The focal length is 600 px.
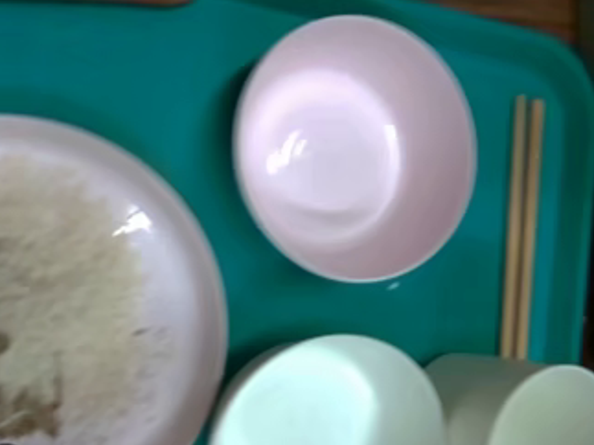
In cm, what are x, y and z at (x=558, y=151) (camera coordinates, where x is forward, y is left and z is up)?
(37.3, -16.1, 4.3)

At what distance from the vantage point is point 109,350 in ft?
0.881

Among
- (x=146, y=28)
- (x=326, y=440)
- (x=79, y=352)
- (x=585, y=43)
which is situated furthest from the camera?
(x=585, y=43)

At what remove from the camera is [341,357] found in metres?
0.296

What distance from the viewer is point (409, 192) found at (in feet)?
1.032

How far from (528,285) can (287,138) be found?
17.2 centimetres

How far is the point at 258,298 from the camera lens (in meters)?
0.304

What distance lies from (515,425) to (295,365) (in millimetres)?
108

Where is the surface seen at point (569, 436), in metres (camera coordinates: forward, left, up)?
(0.269, -0.126, -0.099)

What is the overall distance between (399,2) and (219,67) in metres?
0.100

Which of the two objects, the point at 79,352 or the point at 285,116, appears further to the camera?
the point at 285,116

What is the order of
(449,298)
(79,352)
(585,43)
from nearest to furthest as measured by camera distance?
(79,352)
(449,298)
(585,43)

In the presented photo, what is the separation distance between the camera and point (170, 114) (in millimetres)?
291

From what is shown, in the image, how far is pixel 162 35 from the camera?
0.290 metres

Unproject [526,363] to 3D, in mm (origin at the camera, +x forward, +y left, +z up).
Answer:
(282, -110, -68)

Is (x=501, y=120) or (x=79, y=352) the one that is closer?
(x=79, y=352)

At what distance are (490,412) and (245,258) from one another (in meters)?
0.137

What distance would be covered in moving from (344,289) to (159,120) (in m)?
0.128

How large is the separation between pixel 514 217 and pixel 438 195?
0.081 m

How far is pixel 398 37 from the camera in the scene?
0.924 ft

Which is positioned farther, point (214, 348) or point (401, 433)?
point (401, 433)

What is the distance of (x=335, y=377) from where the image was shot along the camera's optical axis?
12.19 inches

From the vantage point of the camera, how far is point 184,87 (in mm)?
294
